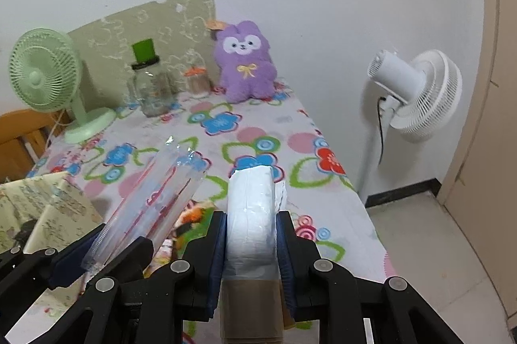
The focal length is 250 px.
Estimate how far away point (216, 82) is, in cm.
68.6
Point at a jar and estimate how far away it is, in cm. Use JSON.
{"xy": [150, 82], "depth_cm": 52.4}
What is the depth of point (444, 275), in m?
0.741
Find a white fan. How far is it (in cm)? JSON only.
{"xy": [424, 87], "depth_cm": 51.9}
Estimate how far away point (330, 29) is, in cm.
62.2
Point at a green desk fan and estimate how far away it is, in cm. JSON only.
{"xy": [46, 66], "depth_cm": 37.3}
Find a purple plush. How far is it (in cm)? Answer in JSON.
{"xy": [242, 51], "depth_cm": 54.1}
